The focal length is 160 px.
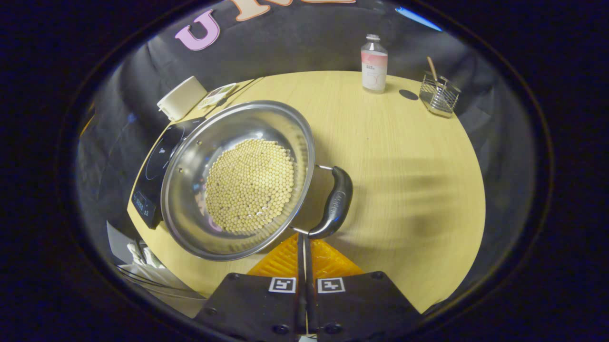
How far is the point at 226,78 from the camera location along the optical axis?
1.616ft

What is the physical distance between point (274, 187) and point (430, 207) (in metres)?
0.25

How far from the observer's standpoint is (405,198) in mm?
185

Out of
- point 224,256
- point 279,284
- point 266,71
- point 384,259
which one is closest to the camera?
point 279,284

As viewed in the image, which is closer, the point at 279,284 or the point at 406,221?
the point at 279,284

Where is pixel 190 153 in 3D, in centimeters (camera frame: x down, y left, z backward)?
(-4.9, 23.5, -24.4)

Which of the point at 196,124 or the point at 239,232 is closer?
the point at 239,232

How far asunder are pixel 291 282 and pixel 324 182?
0.17 m

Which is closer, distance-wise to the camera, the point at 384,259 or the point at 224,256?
the point at 224,256

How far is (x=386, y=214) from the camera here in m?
0.18

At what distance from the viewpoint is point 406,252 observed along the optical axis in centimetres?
14.7

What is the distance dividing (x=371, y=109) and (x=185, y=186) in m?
0.43

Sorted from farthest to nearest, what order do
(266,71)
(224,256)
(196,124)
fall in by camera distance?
(266,71) > (196,124) > (224,256)

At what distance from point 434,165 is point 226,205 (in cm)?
37.0

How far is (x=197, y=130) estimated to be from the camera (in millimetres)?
240

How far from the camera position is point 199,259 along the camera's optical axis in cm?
19.2

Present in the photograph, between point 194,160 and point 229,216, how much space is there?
0.512 ft

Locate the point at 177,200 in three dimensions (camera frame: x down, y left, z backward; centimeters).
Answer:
(5.5, 23.8, -20.6)

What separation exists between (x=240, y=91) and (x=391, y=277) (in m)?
0.69

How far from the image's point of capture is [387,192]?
0.643 ft

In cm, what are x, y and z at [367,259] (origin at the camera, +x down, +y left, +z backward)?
(12.5, -8.0, -15.7)

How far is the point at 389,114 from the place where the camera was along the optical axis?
26.8 centimetres

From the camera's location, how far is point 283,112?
208 millimetres
